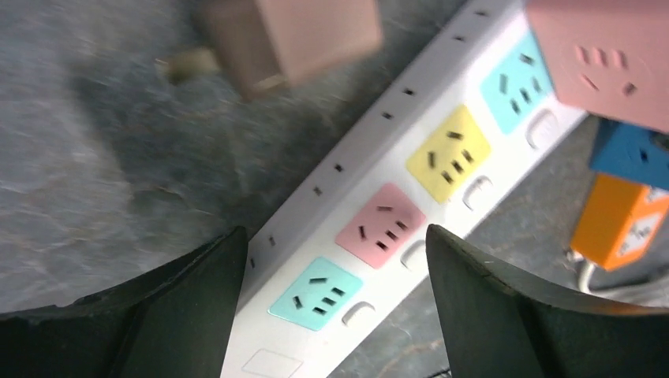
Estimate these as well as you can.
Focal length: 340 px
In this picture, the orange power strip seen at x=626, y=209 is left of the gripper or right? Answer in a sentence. To grasp the orange power strip seen at x=626, y=209, the jaws have to slide right.
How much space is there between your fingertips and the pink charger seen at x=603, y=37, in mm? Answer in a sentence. The gap between the jaw tips and the pink charger seen at x=603, y=37 is about 119 millimetres.
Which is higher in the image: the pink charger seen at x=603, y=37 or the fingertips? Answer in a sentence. The pink charger seen at x=603, y=37 is higher in the image.
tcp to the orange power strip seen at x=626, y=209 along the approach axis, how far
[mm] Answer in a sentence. The gripper's remaining advance to be level with the orange power strip seen at x=626, y=209 is 63 millimetres.
